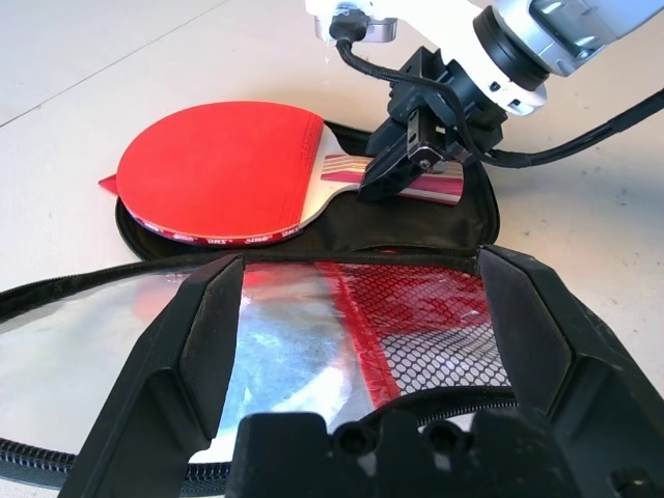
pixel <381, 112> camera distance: 355 mm
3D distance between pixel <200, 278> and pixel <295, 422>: 52 mm
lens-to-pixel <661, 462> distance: 60 mm
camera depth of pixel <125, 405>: 70 mm
